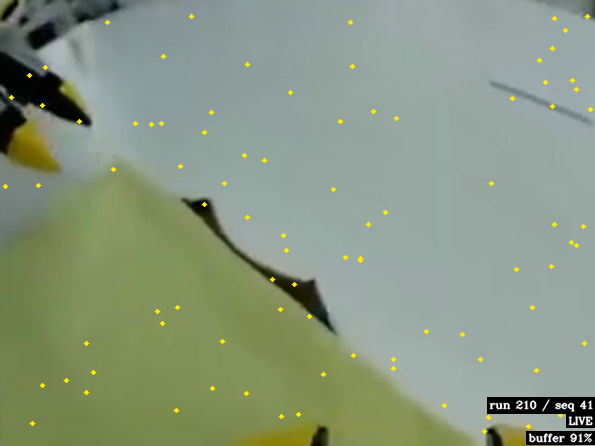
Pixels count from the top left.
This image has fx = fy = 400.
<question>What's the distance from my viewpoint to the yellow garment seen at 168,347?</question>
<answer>21.3 cm</answer>
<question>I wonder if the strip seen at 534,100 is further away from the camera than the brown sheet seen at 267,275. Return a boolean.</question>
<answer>True</answer>
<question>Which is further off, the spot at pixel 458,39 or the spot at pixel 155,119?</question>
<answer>The spot at pixel 458,39</answer>
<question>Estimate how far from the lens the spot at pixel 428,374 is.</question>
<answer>17.5 cm</answer>
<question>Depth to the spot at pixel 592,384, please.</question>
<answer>14.8 cm</answer>
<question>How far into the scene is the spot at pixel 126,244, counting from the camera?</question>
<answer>28.4 cm</answer>
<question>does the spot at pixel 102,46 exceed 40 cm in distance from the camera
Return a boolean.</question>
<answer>True</answer>
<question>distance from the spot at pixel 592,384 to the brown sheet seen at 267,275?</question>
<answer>19.0 cm</answer>
